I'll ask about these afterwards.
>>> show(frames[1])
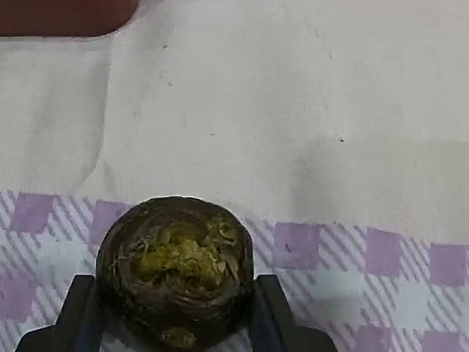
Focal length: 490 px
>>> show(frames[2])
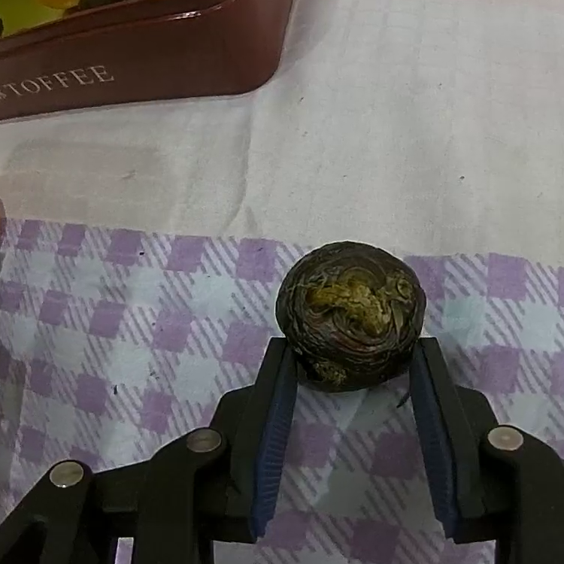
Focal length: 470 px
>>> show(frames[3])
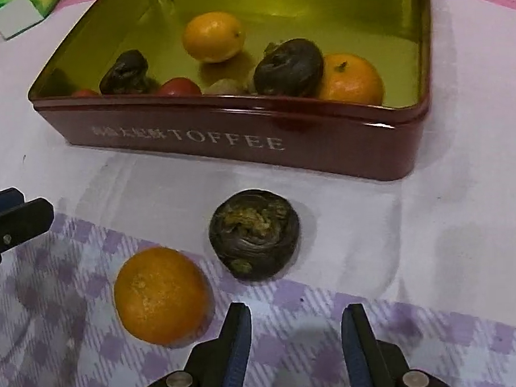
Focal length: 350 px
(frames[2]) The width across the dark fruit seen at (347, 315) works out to 1.4 inches.
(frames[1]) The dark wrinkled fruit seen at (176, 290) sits 4.2 inches from the camera.
